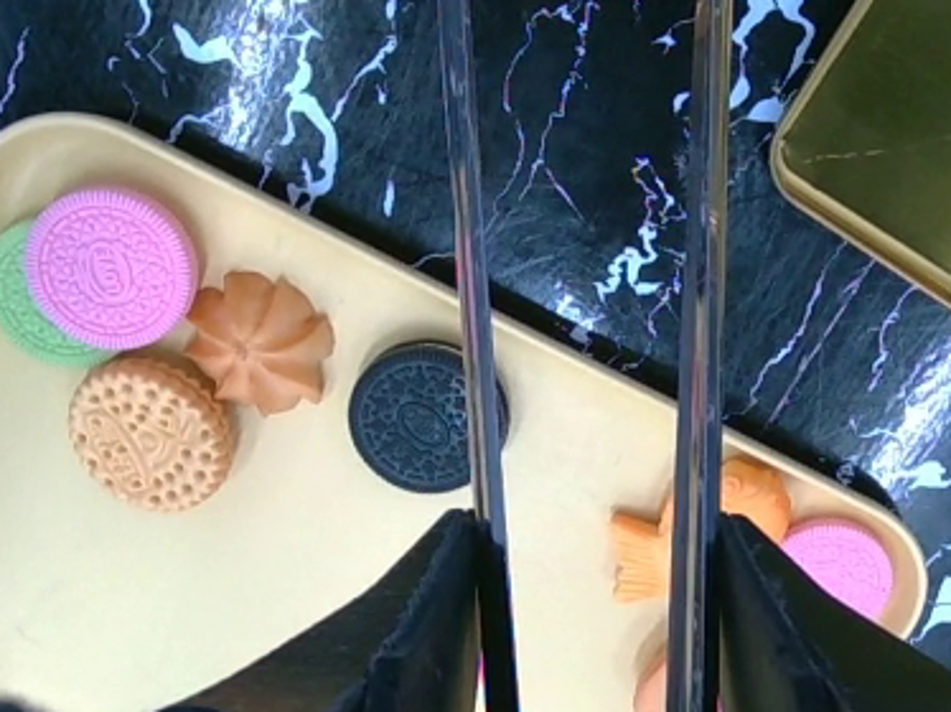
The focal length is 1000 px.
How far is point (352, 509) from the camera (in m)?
0.314
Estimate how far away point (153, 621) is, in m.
0.328
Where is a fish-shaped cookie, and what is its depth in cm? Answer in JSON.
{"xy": [753, 489], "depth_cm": 29.8}
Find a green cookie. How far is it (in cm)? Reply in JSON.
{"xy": [6, 293], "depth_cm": 27.9}
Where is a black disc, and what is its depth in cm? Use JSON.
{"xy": [408, 405], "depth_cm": 28.9}
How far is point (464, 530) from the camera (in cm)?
13.4
